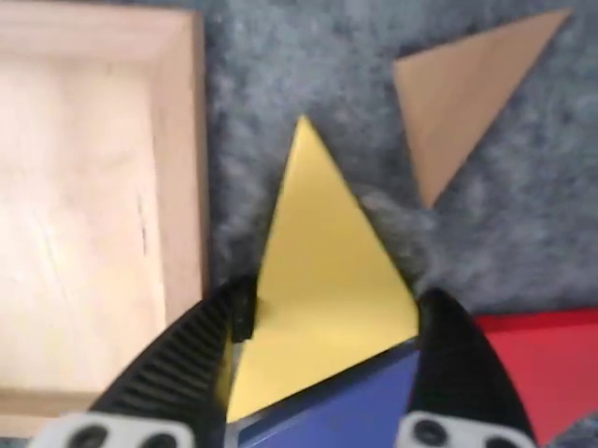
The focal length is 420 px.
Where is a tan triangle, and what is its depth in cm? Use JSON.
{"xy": [463, 88], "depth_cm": 8.8}
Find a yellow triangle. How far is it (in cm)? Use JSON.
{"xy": [322, 270], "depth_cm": 10.8}
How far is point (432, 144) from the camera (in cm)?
9.3
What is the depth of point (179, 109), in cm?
9.0
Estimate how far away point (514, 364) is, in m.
0.119
